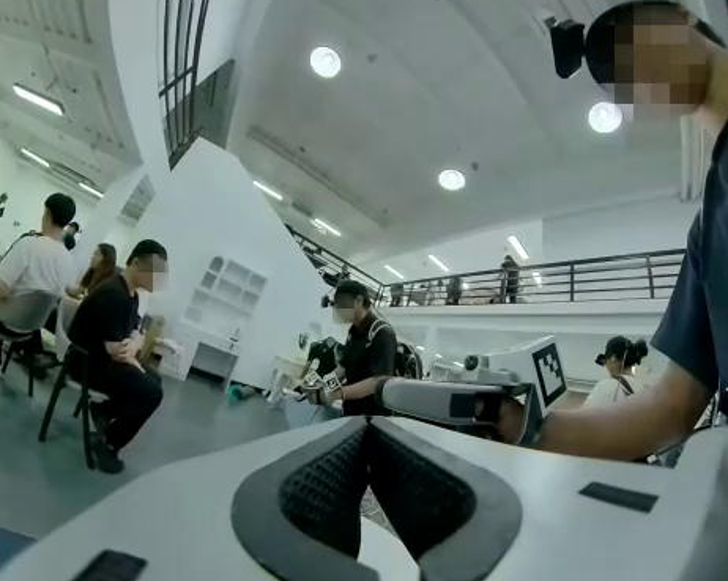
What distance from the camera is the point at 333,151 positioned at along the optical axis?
21.977ft

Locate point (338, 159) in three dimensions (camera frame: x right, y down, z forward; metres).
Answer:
(-0.809, -4.076, 6.908)

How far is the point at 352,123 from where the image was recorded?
562.2cm

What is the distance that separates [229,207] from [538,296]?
265.65 inches

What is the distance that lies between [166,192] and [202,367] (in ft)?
10.572

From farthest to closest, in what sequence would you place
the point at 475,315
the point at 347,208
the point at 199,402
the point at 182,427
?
the point at 347,208
the point at 475,315
the point at 199,402
the point at 182,427

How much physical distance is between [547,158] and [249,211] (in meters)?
6.731

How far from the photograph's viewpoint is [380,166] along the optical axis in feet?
21.833

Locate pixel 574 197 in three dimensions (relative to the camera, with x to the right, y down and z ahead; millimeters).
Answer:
(5178, -2375, 4561)

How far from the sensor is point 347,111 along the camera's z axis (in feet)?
17.412

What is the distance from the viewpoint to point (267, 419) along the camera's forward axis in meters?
2.937

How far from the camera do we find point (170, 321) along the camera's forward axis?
3319mm

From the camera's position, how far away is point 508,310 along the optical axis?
4372 millimetres

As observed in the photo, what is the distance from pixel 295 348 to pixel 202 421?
266.6 centimetres

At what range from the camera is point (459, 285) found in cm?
626.0

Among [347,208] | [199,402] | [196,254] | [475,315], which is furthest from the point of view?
[347,208]

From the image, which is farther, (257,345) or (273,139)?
(273,139)

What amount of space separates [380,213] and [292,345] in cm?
589.1

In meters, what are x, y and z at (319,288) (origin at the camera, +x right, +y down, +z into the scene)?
(-1.011, -0.039, 5.298)

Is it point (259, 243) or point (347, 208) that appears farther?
point (347, 208)

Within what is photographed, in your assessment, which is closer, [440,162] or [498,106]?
[498,106]

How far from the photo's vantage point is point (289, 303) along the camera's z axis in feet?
15.431

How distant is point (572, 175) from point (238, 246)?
7641 mm
